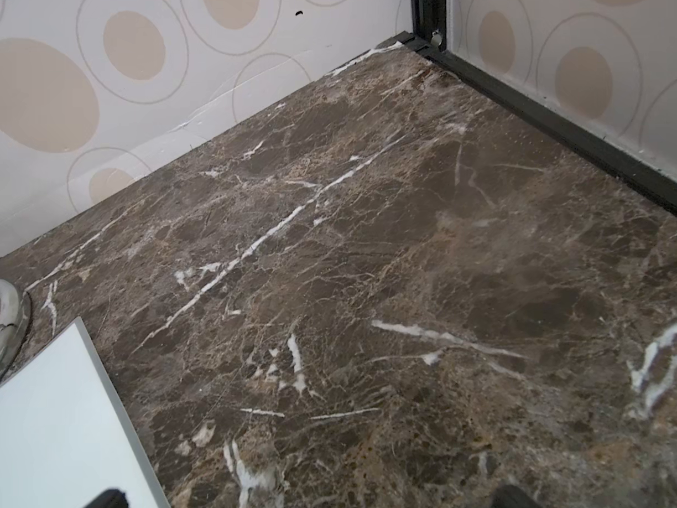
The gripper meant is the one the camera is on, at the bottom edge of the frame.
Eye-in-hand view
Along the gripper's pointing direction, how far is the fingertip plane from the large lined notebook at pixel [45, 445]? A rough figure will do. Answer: 0.12 m
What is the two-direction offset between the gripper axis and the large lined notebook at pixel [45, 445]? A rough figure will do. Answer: left by 0.19 m, then down by 0.11 m
